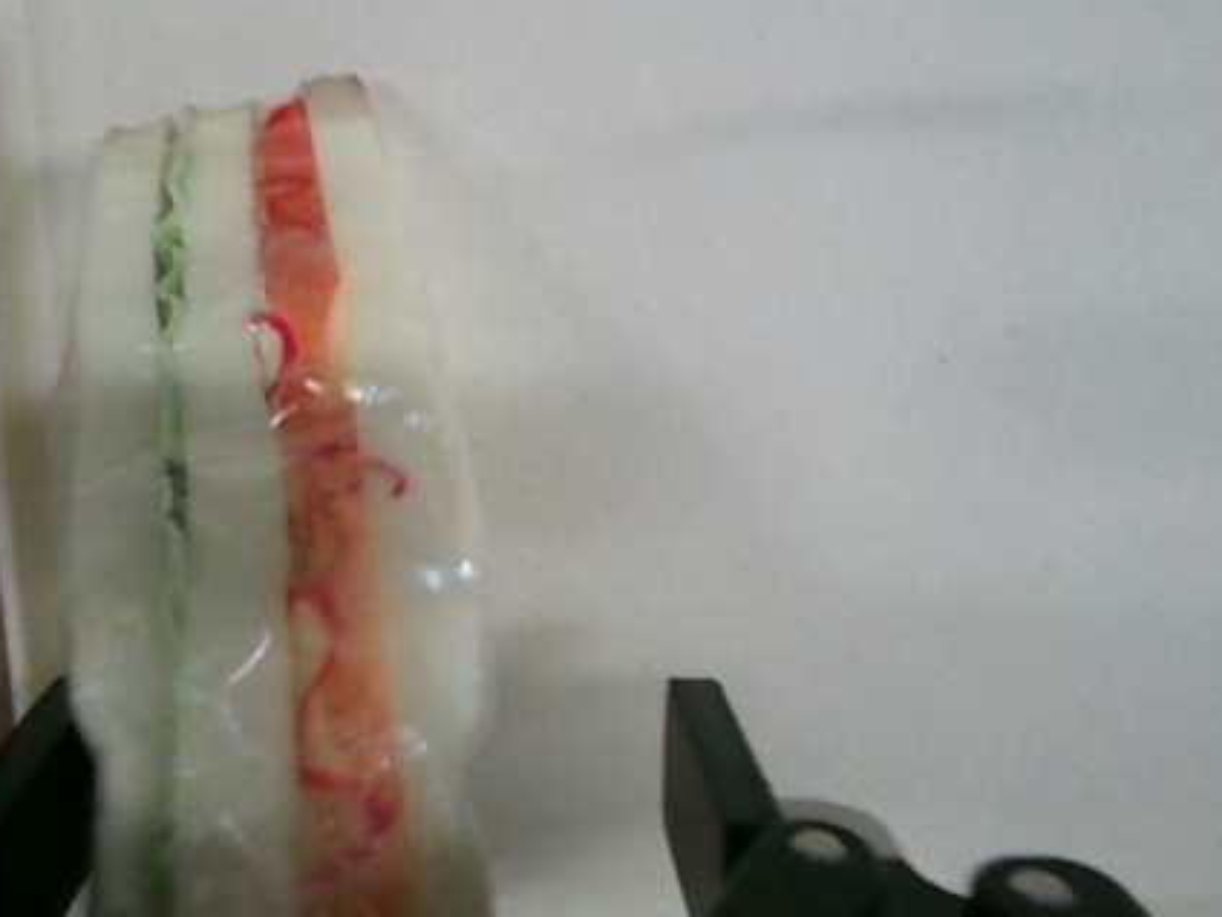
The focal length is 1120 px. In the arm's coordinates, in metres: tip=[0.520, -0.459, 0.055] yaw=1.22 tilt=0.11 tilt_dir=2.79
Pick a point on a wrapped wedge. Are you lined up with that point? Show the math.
Wrapped wedge: at (275, 572)
Spot straight below the gripper: (397, 713)
Gap right in the picture ~ -0.011 m
Gap up in the picture ~ 0.029 m
Picture right, in the arm's axes = (cos(yaw), sin(yaw)) = (cos(1.22), sin(1.22)) = (0.344, 0.939)
Picture up, in the arm's axes = (-sin(yaw), cos(yaw)) = (-0.939, 0.344)
Move = gap right * picture right + gap up * picture up = -0.011 * (0.344, 0.939) + 0.029 * (-0.939, 0.344) = (-0.031, 0.000) m
Target = tip + move = (0.520, -0.459) + (-0.031, 0.000) = (0.489, -0.459) m
Distance to move = sqrt((-0.031)**2 + 0.000**2) = 0.031 m
Lined up (within 0.02 m)? 0.031 >= 0.02, so no
